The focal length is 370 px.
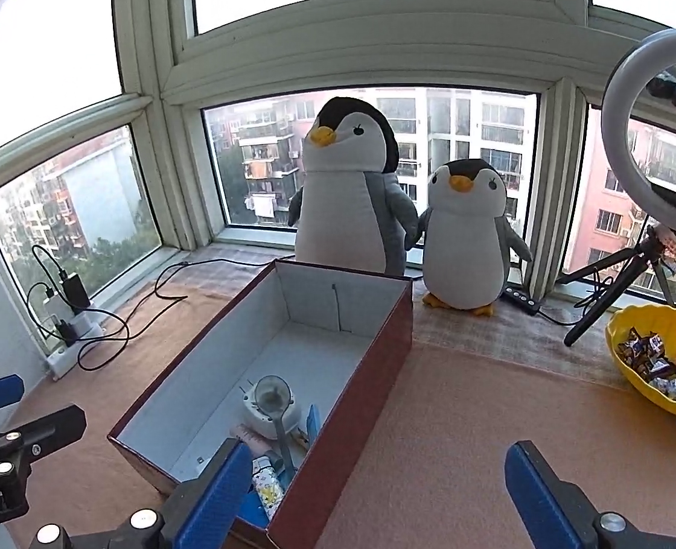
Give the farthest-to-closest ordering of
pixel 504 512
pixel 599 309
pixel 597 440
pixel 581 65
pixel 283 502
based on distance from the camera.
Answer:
1. pixel 599 309
2. pixel 581 65
3. pixel 597 440
4. pixel 504 512
5. pixel 283 502

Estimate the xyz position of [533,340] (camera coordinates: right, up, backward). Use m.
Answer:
(0.267, -0.083, -0.454)

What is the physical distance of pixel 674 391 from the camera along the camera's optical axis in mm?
293

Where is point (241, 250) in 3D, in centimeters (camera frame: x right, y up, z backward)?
(-20.7, 5.7, -78.7)

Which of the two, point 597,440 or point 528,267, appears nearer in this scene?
point 597,440

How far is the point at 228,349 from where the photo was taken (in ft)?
1.41

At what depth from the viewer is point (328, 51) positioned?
485mm

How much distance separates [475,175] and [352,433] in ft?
1.12

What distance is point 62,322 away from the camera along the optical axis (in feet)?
1.73

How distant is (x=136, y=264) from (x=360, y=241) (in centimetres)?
54.1

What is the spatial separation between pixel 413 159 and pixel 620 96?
14.28 inches

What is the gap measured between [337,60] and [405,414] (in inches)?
19.35

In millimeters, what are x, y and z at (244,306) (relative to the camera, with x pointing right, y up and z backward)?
(-115, -36, -446)

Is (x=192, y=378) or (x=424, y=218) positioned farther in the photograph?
(x=424, y=218)

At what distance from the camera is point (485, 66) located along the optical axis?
15.90 inches

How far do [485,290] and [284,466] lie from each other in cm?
34.8

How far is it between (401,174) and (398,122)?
89 mm

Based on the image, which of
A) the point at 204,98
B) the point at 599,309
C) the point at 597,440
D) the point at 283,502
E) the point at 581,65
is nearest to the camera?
the point at 283,502

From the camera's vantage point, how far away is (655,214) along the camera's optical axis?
31.2 cm

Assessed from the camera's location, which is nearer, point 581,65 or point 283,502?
point 283,502

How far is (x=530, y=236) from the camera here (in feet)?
1.66

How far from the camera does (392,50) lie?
1.465 feet

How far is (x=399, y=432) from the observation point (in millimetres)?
360
